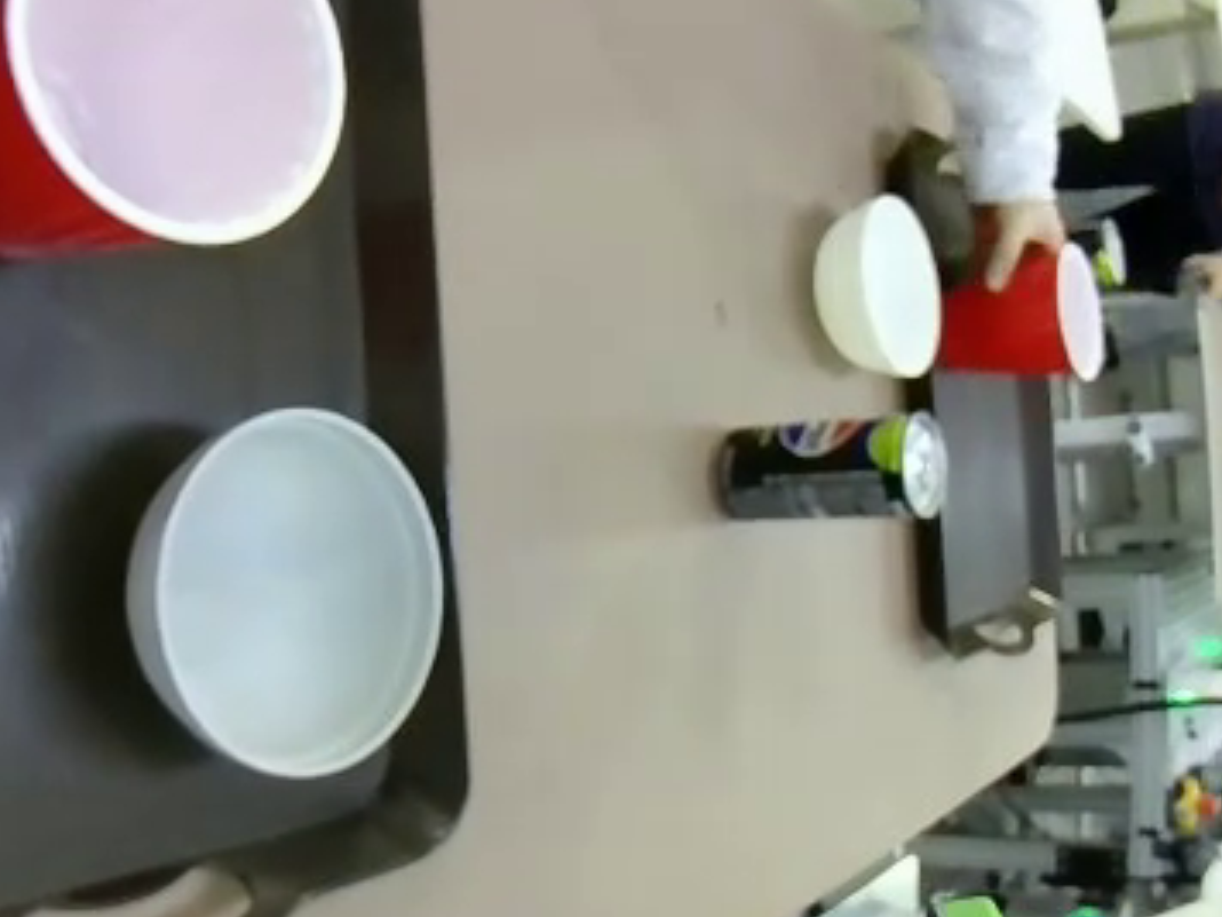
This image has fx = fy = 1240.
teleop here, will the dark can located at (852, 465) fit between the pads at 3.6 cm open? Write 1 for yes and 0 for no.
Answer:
0
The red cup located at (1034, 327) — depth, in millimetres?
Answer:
846 mm
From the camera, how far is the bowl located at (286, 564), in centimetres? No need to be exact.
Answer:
43 cm
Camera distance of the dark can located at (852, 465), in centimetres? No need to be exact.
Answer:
61 cm
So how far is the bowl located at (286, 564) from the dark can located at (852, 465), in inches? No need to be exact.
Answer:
12 in
